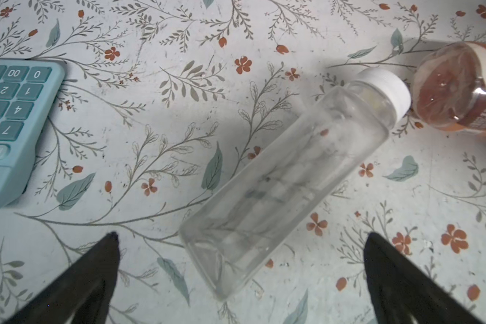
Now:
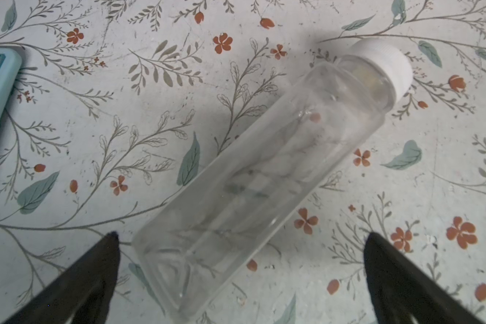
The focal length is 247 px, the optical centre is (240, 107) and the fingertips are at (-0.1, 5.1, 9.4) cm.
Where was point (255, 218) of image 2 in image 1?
[273, 220]
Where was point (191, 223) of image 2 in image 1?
[220, 221]
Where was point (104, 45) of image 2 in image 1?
[138, 62]
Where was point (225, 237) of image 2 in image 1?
[246, 236]
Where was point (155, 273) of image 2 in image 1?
[197, 259]
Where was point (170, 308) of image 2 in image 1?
[210, 288]
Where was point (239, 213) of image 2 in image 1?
[259, 215]
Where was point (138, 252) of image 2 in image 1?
[178, 242]
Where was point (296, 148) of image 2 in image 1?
[307, 159]
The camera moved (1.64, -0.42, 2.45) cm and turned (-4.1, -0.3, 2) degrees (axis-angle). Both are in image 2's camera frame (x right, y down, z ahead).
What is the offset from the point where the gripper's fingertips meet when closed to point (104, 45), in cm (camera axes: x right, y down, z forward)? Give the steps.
In image 1: (138, 62)
Lens distortion: small
Without the rotation = (138, 62) rotated by (4.1, 0.3, -2) degrees = (136, 47)
Parallax in x = 136 − 104 = 32 px
Pixels from centre = 136 − 240 = -104 px
Depth = (focal length × move right − pixels from centre × move ahead) / parallax = (247 × 1.64 − (-104) × 2.45) / 32 = (405.08 − (-254.8)) / 32 = 659.88 / 32 = 20.6 cm
Right of the camera ≈ -11.4 cm
Down from the camera ≈ -4.9 cm
Offset = (right, down, depth) − fingertips = (-11.4, -4.9, 20.6) − (-0.1, 5.1, 9.4) = (-11.3, -10.0, 11.2) cm
Between the fingers? no
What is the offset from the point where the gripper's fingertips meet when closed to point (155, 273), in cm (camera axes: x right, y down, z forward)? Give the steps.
In image 1: (197, 259)
Lens distortion: small
Without the rotation = (197, 259) rotated by (4.1, 0.3, -2) degrees = (205, 237)
Parallax in x = 205 − 155 = 50 px
Pixels from centre = 205 − 240 = -35 px
Depth = (focal length × move right − pixels from centre × move ahead) / parallax = (247 × 1.64 − (-35) × 2.45) / 50 = (405.08 − (-85.75)) / 50 = 490.83 / 50 = 9.8 cm
Right of the camera ≈ -3.4 cm
Down from the camera ≈ 6.2 cm
Offset = (right, down, depth) − fingertips = (-3.4, 6.2, 9.8) − (-0.1, 5.1, 9.4) = (-3.3, 1.1, 0.4) cm
Between the fingers? maybe
